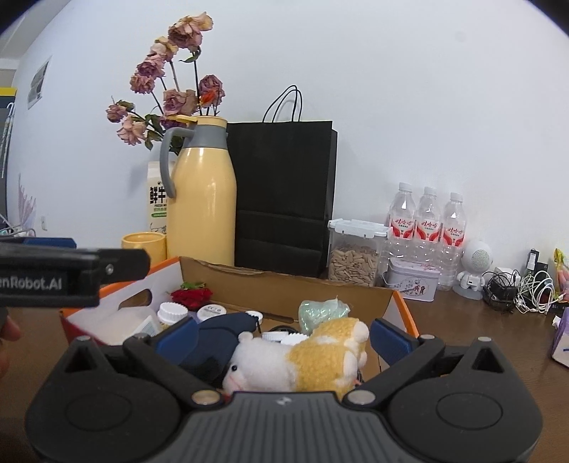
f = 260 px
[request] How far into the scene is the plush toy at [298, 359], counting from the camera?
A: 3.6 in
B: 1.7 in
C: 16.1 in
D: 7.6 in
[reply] D
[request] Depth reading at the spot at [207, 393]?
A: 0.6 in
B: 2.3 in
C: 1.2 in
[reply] B
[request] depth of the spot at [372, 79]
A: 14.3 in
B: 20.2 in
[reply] B
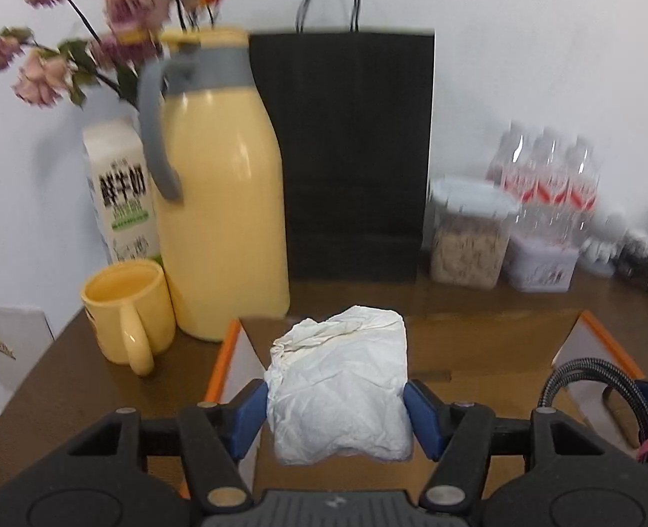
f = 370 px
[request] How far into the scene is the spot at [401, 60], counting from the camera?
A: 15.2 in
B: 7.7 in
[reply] A
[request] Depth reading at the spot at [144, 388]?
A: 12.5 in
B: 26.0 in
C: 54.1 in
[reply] A
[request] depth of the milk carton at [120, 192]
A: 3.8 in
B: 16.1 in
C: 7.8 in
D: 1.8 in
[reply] B
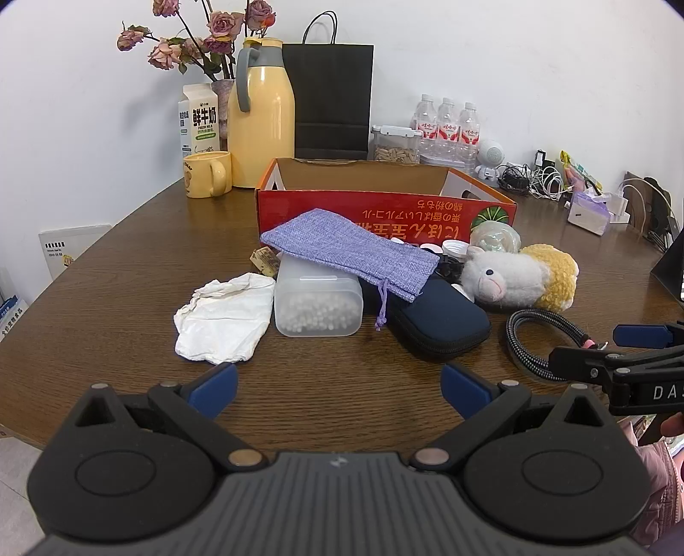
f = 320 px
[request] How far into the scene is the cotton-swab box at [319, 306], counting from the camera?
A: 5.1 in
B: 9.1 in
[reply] B
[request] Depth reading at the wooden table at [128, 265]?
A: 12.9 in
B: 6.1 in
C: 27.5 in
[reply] A
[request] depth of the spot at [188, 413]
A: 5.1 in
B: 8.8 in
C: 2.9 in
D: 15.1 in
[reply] C
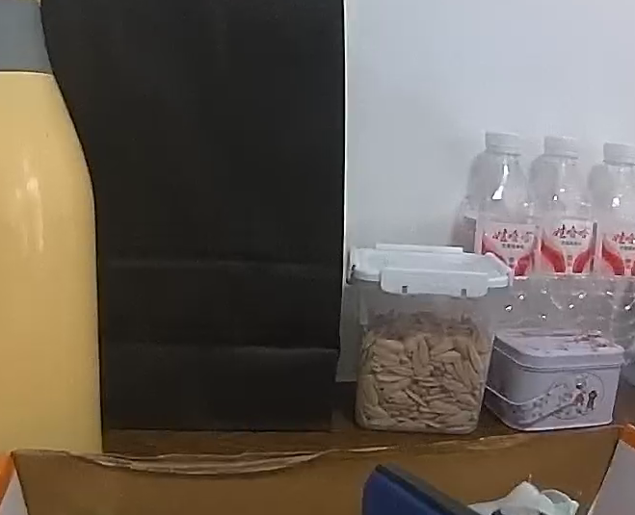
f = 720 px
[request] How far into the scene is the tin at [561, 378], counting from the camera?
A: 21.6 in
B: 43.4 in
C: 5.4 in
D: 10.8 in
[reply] A
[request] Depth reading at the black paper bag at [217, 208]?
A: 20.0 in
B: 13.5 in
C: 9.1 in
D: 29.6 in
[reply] A
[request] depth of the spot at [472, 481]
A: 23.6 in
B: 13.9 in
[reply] B
